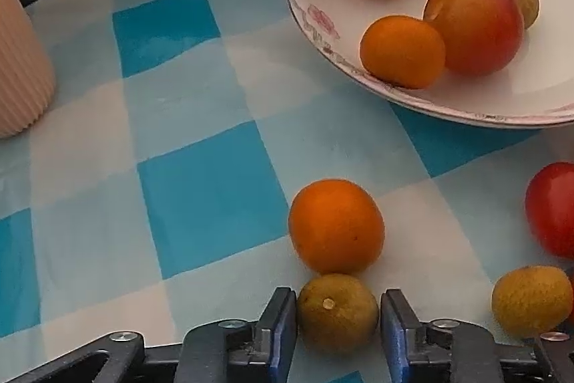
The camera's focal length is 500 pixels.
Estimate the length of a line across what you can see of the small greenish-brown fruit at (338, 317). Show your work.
Real span ≈ 2.6 cm
Edges: (338, 273), (338, 354)
Span in the image = 354 - 273 = 81 px
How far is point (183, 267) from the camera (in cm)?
18.4
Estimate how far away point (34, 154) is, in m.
0.214
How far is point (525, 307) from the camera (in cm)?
15.1
